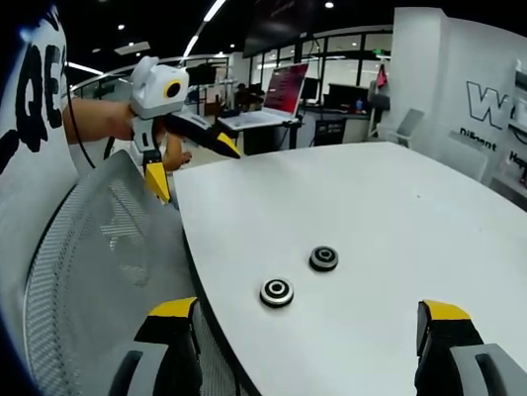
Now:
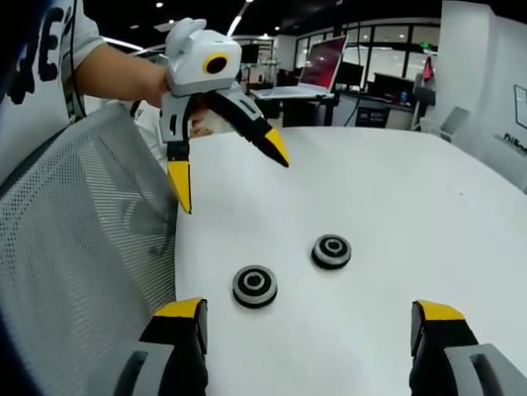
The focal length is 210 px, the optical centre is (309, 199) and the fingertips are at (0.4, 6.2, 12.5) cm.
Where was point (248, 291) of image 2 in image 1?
[272, 295]
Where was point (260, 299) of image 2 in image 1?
[281, 300]
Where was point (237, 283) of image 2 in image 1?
[263, 291]
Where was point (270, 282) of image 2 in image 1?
[288, 288]
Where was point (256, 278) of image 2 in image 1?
[278, 285]
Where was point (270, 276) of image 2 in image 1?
[287, 283]
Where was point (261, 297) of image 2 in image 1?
[282, 299]
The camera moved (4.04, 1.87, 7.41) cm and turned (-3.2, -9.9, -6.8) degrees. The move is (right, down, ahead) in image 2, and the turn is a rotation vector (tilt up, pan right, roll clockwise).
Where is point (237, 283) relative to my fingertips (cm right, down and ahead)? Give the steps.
Same point in image 1: (263, 291)
Lens distortion: large, but it mostly cancels out here
With the camera's turn undone = (263, 291) rotated by (3.2, 9.9, 6.8) degrees = (291, 272)
Shift in x = 291 − 237 = 54 px
Pixels from centre = 291 − 309 = -18 px
Depth = (focal length × move right − pixels from centre × move ahead) / shift = (210 × 4.04 − (-18) × 7.41) / 54 = (848.4 − (-133.38)) / 54 = 981.78 / 54 = 18.2 cm
Right of the camera ≈ -6.9 cm
Down from the camera ≈ 8.1 cm
From the fingertips = (right, down, depth) − fingertips = (-6.9, 8.1, 18.2) − (0.4, 6.2, 12.5) = (-7.3, 1.9, 5.7) cm
Is that point where the fingertips would close? no
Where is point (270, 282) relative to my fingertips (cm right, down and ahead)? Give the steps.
Same point in image 1: (288, 288)
Lens distortion: small
With the camera's turn undone = (288, 288) rotated by (3.2, 9.9, 6.8) degrees = (315, 273)
Shift in x = 315 − 270 = 45 px
Pixels from centre = 315 − 309 = 6 px
Depth = (focal length × move right − pixels from centre × move ahead) / shift = (210 × 4.04 − 6 × 7.41) / 45 = (848.4 − 44.46) / 45 = 803.94 / 45 = 17.9 cm
Right of the camera ≈ -3.6 cm
Down from the camera ≈ 7.6 cm
From the fingertips = (right, down, depth) − fingertips = (-3.6, 7.6, 17.9) − (0.4, 6.2, 12.5) = (-4.0, 1.4, 5.4) cm
Is that point where the fingertips would close? no
